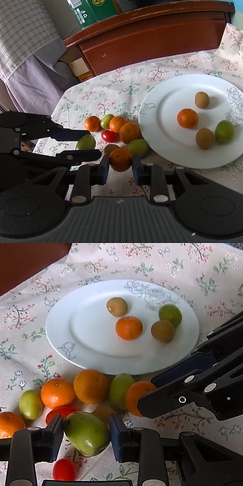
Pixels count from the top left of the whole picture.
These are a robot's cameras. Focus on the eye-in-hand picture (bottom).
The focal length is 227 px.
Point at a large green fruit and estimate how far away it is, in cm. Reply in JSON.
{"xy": [87, 436], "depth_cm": 14.1}
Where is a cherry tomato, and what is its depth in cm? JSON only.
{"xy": [65, 470], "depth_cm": 16.5}
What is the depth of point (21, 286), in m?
0.39
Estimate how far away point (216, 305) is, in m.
0.31
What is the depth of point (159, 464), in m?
0.07
